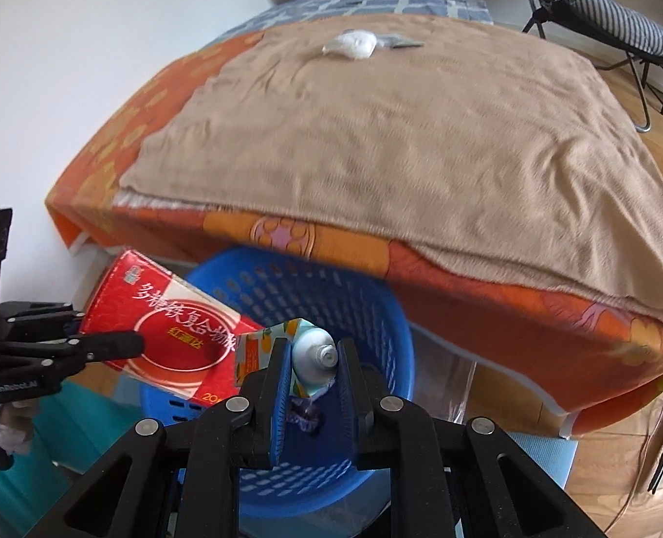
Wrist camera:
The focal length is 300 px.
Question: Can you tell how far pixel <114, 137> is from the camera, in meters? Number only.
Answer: 0.477

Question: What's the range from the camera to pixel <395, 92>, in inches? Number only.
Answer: 10.3

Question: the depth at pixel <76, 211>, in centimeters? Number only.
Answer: 39.1

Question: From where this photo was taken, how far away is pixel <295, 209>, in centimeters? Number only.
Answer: 21.9

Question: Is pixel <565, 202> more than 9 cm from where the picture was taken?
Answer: Yes

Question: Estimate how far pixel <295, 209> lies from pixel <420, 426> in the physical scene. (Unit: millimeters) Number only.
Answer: 180

